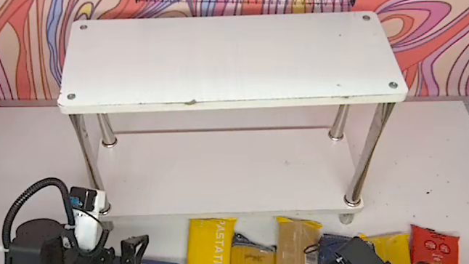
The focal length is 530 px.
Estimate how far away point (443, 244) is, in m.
0.976
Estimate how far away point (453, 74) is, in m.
1.248
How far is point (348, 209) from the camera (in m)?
0.988
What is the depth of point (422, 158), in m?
1.136
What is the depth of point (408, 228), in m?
1.020
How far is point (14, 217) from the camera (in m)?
0.627
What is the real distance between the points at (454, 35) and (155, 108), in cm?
76.3
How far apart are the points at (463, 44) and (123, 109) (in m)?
0.832
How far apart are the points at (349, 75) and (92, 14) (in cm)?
57.8
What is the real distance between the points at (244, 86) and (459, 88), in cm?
75.5
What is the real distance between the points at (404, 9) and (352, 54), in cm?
37.0
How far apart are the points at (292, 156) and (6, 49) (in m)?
0.657
